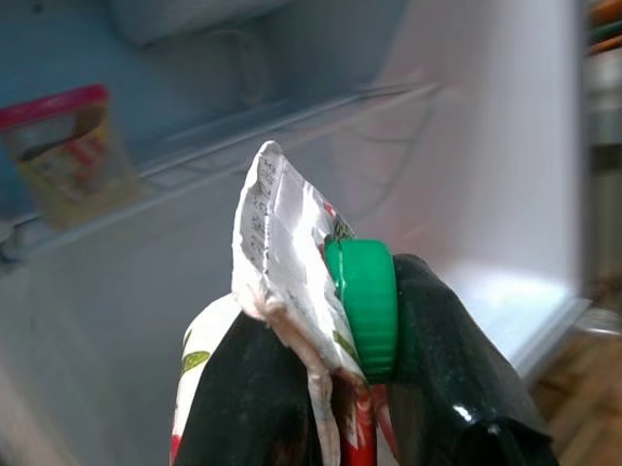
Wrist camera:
Pixel 422,367 is at a depth of 6.1 centimeters.
Measured in 3D, the distance from pixel 366,317 to pixel 158,206 is 23.4 centimeters.
Comparing the green screw cap @ 369,310 and pixel 458,260, the more distant object is pixel 458,260.
Taking depth into account, pixel 4,122 and the green screw cap @ 369,310 are 23.4 centimeters apart.
